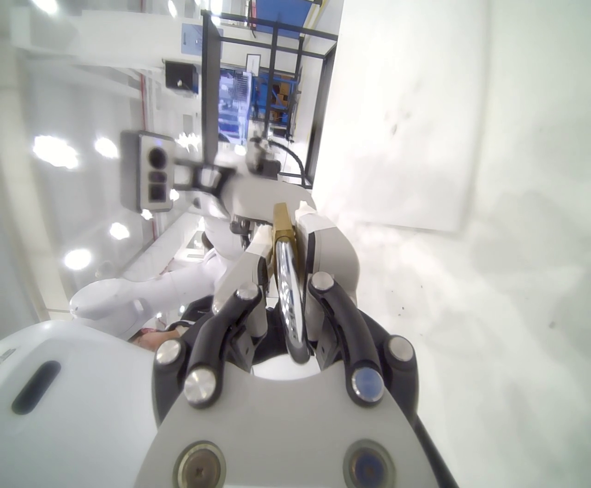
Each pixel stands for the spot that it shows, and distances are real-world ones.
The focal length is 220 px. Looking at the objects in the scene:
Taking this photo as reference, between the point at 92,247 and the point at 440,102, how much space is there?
560.4 cm

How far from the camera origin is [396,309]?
23.8 cm

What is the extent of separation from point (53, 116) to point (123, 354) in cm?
501.3

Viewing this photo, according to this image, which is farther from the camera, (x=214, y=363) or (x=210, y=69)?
(x=210, y=69)

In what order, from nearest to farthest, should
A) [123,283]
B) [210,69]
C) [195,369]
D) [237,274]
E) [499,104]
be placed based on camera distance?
1. [195,369]
2. [237,274]
3. [499,104]
4. [123,283]
5. [210,69]

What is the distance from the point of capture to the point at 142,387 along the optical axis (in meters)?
0.276

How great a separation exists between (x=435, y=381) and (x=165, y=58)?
5.004 m

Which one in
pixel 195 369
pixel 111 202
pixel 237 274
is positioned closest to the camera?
pixel 195 369

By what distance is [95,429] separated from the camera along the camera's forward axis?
21.9 cm

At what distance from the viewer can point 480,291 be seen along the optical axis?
0.149 metres

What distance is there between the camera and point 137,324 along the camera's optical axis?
466 millimetres

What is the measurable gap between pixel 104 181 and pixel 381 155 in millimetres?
5352

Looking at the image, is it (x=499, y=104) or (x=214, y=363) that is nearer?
(x=214, y=363)

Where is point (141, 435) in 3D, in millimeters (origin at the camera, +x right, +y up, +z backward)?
(-166, -224, -228)

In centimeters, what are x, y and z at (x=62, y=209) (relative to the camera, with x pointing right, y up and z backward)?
(-392.5, 44.7, -360.3)

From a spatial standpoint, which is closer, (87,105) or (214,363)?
(214,363)

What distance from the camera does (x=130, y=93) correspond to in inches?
161.61

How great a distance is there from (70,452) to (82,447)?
0.038ft

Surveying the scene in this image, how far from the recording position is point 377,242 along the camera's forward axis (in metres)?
0.287

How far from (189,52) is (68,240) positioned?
3897 mm

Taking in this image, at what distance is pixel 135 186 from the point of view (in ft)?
0.628

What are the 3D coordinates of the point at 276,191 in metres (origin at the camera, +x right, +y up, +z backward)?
(-0.011, 0.033, -0.170)

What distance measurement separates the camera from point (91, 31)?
3.082 m
